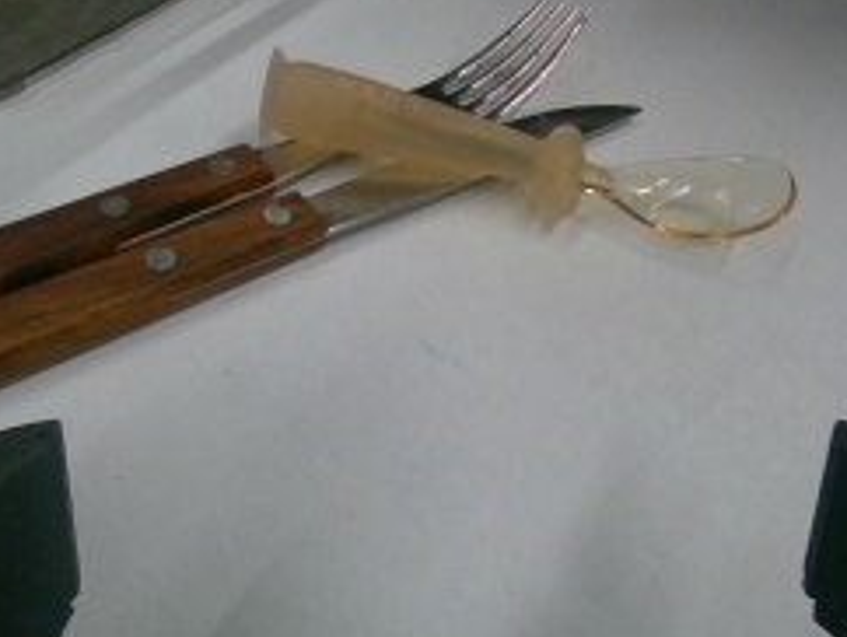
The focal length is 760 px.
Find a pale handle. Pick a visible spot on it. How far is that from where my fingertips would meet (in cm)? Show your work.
Where the fingertips would meet: pixel (436, 447), depth ≈ 11.4 cm
Pale handle: pixel (348, 113), depth ≈ 17.6 cm
Forward = object depth − fingertip depth = 17.6 − 11.4 = 6.2 cm
Right of the fingertips ≈ -1.5 cm
Down from the fingertips ≈ -7.3 cm
Straight-line distance = √(forward² + right² + down²) = √(6.2² + (-1.5)² + (-7.3)²) = 9.7 cm
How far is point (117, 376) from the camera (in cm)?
14.8
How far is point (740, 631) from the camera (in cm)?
13.0
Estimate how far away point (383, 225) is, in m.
0.181
